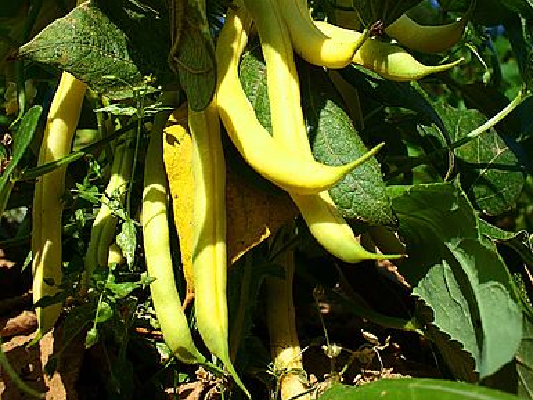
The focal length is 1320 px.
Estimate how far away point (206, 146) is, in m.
0.404
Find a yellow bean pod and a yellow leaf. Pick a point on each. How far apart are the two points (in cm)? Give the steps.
Yellow bean pod: at (57, 180), depth: about 43.0 cm
Yellow leaf: at (180, 186), depth: about 41.1 cm
Offset in the image plane: about 4.2 cm
Depth offset = 43.0 - 41.1 = 1.9 cm
Distance = sqrt(offset in the image plane^2 + depth offset^2) = sqrt(4.2^2 + 1.9^2) = 4.6 cm
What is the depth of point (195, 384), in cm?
43.4
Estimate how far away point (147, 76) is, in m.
0.413
